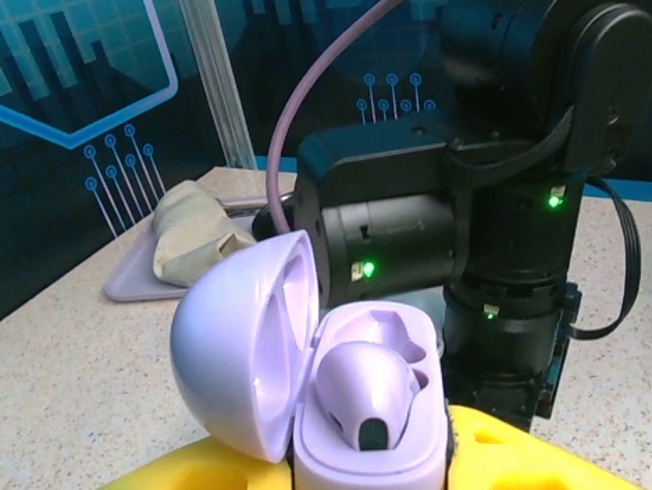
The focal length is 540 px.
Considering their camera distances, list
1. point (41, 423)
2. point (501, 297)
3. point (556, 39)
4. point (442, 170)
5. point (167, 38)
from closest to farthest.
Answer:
point (556, 39) < point (442, 170) < point (501, 297) < point (41, 423) < point (167, 38)

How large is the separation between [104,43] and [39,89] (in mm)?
119

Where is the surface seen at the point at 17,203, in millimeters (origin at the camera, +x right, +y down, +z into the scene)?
(-371, -50, 676)

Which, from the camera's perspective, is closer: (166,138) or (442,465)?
(442,465)

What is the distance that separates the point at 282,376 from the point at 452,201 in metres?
0.148

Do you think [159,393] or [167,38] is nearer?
[159,393]

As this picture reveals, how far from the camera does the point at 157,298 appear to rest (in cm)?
64.4

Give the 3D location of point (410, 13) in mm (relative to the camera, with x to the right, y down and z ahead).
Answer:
(114, -311, 718)

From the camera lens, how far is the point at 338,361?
0.069 m

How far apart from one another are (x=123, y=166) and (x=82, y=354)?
31.6 centimetres

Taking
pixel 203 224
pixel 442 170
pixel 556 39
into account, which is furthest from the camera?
pixel 203 224

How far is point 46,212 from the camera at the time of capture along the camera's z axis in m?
0.709

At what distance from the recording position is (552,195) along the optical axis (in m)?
0.211

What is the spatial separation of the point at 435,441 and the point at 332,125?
2.763ft

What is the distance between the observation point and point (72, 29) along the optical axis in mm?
710

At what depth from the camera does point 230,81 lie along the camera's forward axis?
35.98 inches

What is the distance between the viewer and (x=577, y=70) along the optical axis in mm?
173

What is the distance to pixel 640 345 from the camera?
17.62 inches

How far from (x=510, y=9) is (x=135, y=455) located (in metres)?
0.435

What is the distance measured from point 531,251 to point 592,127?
0.060 m

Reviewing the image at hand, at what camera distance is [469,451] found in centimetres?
7.0

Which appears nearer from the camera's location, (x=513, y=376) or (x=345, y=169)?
(x=345, y=169)

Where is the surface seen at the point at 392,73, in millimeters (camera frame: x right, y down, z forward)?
(97, -249, 779)
